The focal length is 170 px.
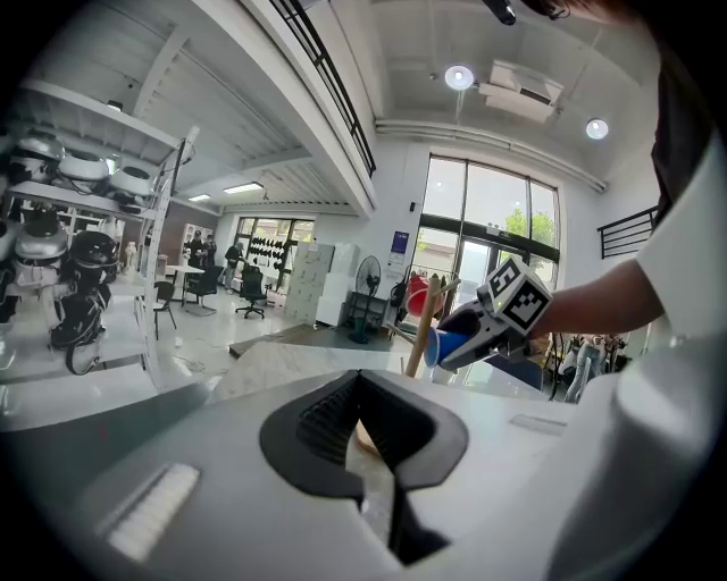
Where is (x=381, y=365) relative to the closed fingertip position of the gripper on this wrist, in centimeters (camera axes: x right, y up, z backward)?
(8.0, -24.9, -50.6)

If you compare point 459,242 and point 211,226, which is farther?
point 211,226

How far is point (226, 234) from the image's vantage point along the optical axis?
4370mm

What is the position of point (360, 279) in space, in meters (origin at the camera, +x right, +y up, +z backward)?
(0.049, 0.144, -3.371)

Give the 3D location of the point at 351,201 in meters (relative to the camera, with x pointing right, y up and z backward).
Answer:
(-0.119, 1.566, -2.933)

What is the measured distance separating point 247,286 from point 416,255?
378.1 centimetres

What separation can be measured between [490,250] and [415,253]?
172.8 centimetres

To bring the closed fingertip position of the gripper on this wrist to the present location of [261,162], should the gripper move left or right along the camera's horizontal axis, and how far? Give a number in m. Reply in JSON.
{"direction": "left", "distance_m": 1.498}

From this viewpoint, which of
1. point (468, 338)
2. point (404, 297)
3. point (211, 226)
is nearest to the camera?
point (468, 338)

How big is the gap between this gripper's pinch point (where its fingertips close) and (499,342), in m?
0.22

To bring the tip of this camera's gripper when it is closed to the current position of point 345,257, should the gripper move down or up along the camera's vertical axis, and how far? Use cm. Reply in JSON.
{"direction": "up", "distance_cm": 66.6}

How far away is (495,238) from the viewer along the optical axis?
10.233 feet

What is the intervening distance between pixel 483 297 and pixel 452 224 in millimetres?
3934

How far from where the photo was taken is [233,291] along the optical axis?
4453 mm

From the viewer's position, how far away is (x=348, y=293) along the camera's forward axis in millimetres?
3344

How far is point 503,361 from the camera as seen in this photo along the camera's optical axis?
2.554ft

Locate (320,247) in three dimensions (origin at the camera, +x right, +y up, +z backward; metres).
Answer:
(-0.778, 0.819, -3.489)

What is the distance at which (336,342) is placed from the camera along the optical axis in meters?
2.66

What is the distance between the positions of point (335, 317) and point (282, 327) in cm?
104.7

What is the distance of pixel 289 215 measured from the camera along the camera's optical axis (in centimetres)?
426.6

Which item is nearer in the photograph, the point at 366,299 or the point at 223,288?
the point at 366,299

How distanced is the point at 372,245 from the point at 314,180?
175.4cm

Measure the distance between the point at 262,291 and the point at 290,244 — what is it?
145.7 cm

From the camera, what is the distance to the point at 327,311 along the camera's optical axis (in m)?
3.32

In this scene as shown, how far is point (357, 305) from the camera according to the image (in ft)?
11.58

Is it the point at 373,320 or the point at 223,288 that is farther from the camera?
the point at 223,288

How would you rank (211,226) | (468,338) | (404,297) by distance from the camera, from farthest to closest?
(211,226) > (404,297) > (468,338)
